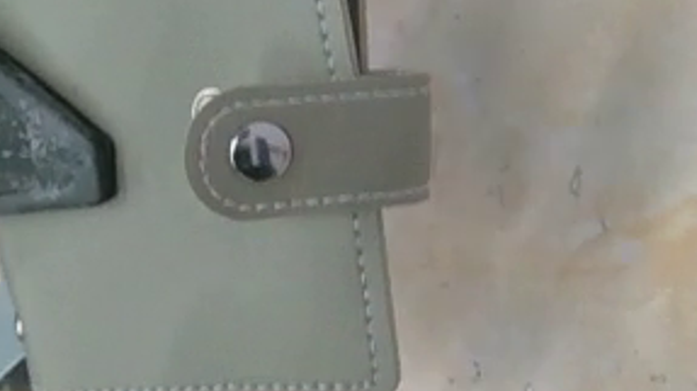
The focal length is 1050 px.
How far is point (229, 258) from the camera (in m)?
0.180
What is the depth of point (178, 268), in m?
0.185
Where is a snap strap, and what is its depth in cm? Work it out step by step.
Location: (307, 151)
Endpoints: (185, 160), (429, 134)
Apparent size = sqrt((429 - 185)^2 + (160 - 134)^2) = 245 px
Real size: about 3.9 cm
Depth = focal length * real size / apparent size = 1050 * 3.9 / 245 = 16.7 cm
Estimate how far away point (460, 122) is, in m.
0.253
